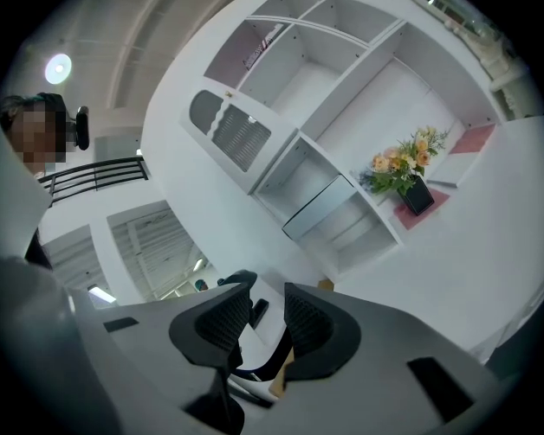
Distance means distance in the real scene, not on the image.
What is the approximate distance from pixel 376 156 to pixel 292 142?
272 millimetres

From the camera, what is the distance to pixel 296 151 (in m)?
0.466

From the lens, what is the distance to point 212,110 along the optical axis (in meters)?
0.472

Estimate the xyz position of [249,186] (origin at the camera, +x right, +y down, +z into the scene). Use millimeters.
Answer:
(-88, -124, 506)

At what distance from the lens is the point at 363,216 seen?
22.02 inches

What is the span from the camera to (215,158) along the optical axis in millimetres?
544

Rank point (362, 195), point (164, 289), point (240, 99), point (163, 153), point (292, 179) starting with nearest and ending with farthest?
point (362, 195), point (240, 99), point (292, 179), point (163, 153), point (164, 289)

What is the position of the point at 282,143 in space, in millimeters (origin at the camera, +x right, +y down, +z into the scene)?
(36, -246, 396)

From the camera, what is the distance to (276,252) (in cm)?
90.0

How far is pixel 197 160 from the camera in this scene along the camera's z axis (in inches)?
39.89

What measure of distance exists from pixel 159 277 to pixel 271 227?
4736 millimetres

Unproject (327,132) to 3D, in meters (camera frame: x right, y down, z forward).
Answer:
(0.263, -0.407, 0.534)

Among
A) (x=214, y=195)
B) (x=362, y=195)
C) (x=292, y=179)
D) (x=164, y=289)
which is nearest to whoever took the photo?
(x=362, y=195)

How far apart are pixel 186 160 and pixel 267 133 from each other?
3.571 feet

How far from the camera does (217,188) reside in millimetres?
980

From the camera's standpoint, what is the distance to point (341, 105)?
40.9 cm

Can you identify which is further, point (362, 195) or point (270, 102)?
point (270, 102)

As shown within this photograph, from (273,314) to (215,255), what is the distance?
93.5cm

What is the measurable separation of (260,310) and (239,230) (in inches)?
23.61

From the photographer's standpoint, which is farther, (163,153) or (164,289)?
(164,289)

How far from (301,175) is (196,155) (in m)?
0.954

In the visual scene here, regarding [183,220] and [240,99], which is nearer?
[240,99]

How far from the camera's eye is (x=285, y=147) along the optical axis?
0.410 m
